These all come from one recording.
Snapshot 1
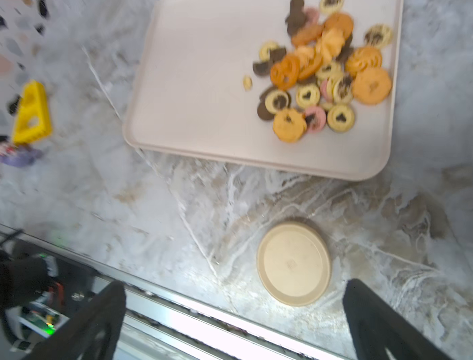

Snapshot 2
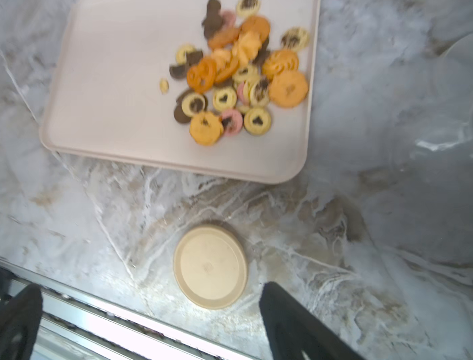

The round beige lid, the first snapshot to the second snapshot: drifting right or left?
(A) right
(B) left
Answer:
B
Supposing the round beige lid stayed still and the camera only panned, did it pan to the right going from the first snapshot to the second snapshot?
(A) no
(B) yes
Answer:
B
